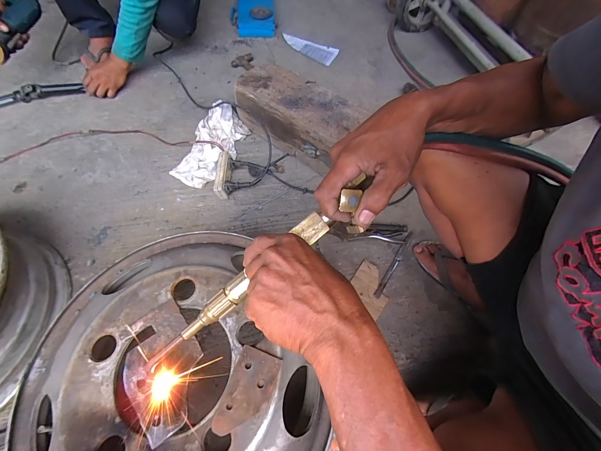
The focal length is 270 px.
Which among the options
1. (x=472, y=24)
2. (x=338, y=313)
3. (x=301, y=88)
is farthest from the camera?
(x=472, y=24)

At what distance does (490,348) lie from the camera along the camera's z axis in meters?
0.57

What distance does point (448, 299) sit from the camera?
63.4 centimetres

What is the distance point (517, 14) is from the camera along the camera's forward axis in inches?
38.89

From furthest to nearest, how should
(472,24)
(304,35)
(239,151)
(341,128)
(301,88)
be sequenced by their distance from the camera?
1. (304,35)
2. (472,24)
3. (239,151)
4. (301,88)
5. (341,128)

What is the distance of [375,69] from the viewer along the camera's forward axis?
1080 mm

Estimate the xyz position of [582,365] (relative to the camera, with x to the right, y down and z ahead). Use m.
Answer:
(0.242, 0.120, 0.230)

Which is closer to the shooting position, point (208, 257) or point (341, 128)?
point (208, 257)

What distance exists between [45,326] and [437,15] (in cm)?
170.4

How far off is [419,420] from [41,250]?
826 mm

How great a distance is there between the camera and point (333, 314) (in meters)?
0.20

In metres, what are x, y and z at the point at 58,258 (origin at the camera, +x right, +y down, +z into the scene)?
(-0.571, 0.078, 0.634)

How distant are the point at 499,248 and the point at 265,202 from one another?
0.53 meters

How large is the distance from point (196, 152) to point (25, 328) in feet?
1.82

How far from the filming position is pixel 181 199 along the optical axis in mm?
735

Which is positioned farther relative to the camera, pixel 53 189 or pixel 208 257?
pixel 53 189

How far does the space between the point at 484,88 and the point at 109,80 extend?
1.08 meters

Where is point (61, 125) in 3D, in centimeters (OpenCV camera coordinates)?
(-76.2, -31.7, 85.5)

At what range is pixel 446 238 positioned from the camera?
1.524 feet

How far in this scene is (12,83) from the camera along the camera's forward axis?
956 millimetres

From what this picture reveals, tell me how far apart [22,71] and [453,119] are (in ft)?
4.73

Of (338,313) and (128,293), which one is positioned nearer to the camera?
(338,313)

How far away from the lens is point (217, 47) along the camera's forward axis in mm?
1095
